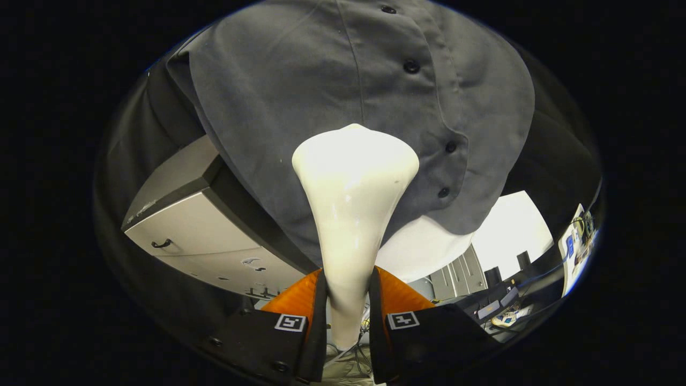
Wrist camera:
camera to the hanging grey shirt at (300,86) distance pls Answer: 10.5cm.
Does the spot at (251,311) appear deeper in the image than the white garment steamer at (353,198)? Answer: No.
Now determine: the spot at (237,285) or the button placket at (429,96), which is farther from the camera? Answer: The spot at (237,285).
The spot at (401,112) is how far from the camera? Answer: 12.5cm.
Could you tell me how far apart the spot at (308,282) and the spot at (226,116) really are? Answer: 16.5cm.
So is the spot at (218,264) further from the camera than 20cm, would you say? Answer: Yes.
